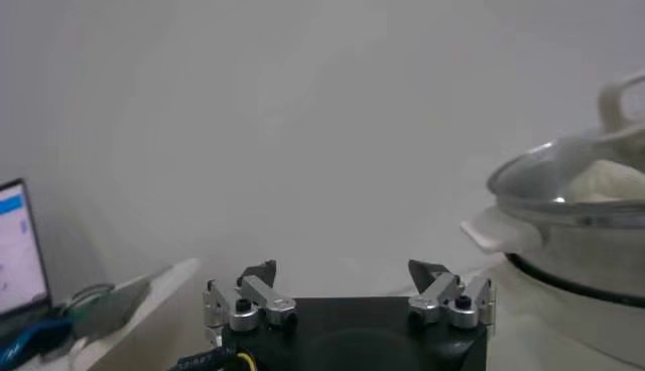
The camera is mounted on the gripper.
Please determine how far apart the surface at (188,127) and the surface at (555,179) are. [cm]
Best guess: 61.3 centimetres.
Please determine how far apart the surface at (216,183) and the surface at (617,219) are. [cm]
Best guess: 60.9 centimetres.
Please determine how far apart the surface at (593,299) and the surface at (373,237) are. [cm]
Best guess: 42.1 centimetres.
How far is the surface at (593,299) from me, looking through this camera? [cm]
Maybe 23.5 centimetres.
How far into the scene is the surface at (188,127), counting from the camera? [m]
0.656 metres.
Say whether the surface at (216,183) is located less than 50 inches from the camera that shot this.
yes
